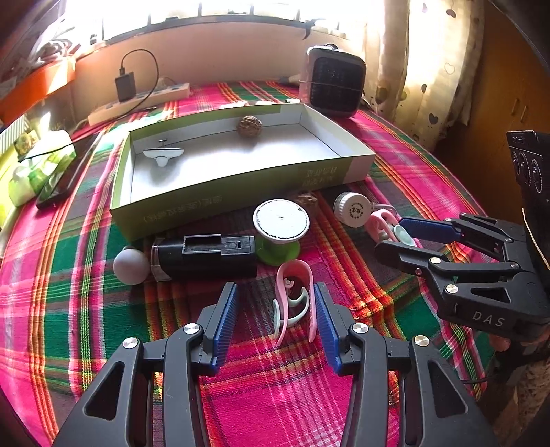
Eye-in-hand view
Check: the surface at (121, 298) nearer than 3 inches to camera? Write 1 for yes and 0 for no.
0
Has the surface at (379, 180) got more than 5 inches of space between it and the camera? Write 1 for yes and 0 for no.
1
Is the surface at (334, 362) less than 1 inch from the camera? Write 1 for yes and 0 for no.
0
What's the distance to the surface at (370, 185) from the camera position (inches)?
8.5 inches.
what is distance between the surface at (334, 362) and the surface at (121, 298)
Answer in inches.
5.3 inches.
Distance from camera: which is greater, the surface at (201, 146) or the surface at (105, 245)?
The surface at (201, 146).
The surface at (322, 253) — depth (inches)?
6.0 inches.
Estimate how far the surface at (105, 245) lies from the surface at (379, 180) in the physical scene. Answer in inches.
11.4 inches.
